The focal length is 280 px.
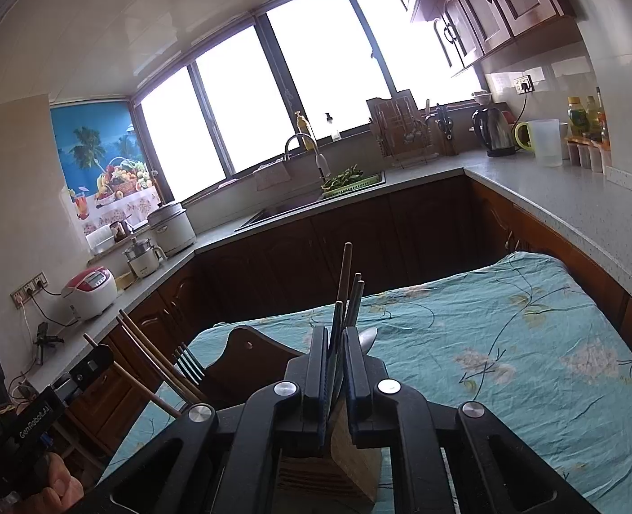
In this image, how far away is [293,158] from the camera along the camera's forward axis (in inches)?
65.99

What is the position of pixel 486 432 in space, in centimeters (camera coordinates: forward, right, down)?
(4.8, 4.2, 4.4)

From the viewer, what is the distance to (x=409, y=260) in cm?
122.8

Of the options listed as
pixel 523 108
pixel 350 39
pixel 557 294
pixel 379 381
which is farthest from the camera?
pixel 350 39

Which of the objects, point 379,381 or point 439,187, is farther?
point 439,187

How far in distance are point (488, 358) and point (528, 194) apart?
1.628ft

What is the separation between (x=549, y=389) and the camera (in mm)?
192

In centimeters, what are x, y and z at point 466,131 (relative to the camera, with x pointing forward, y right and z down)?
(129.1, 85.0, -71.9)

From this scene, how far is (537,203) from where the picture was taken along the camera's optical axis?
1.547 ft

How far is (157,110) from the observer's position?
188.3 centimetres

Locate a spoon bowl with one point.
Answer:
(365, 338)

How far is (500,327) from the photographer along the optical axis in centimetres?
31.0

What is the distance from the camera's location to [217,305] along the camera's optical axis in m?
1.549

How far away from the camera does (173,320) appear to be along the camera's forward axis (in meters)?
1.211

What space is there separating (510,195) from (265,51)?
186.1 cm

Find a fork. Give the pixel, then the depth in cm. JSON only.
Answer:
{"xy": [189, 361], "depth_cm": 22.5}

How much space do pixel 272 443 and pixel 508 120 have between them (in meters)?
1.668

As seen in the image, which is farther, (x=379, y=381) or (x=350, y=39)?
(x=350, y=39)

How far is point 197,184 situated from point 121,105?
1.104m
